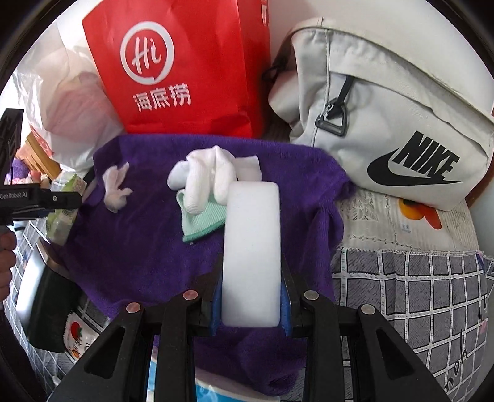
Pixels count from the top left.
how far is the grey bag at (386, 123) from the red paper bag at (191, 68) in real life
Measure in mm.
Answer:
199 millimetres.
Compared to 20 millimetres, is the white sponge block at (251, 253) wider? Answer yes or no.
Answer:
Yes.
What distance is the white sponge block at (251, 253) from the camera at? Measure in mm.
Answer:
99 millimetres.
